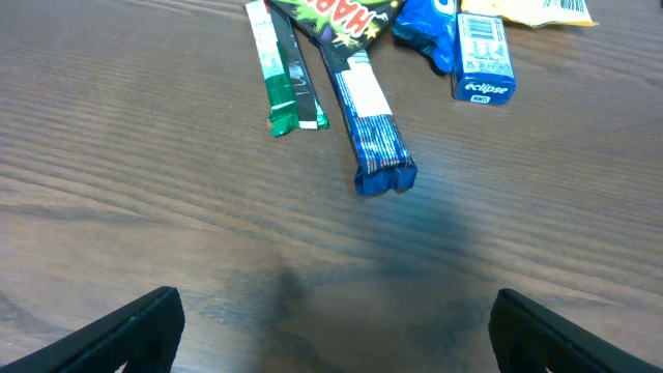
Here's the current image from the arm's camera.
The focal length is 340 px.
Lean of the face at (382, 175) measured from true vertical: 24 degrees
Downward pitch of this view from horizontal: 61 degrees
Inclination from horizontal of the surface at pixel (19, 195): 0 degrees
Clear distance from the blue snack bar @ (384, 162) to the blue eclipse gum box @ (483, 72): 0.057 meters
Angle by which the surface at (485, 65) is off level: 0 degrees
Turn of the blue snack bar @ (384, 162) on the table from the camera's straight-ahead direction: 17 degrees
